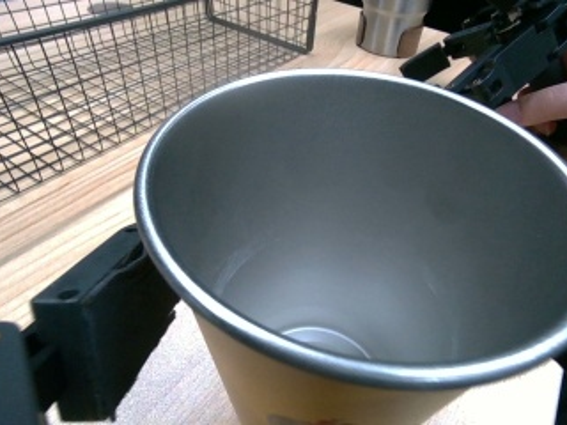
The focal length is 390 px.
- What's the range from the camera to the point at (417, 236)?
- 0.108 m.
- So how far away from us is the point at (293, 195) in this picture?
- 0.112 m.
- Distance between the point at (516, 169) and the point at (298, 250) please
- 0.070 m.
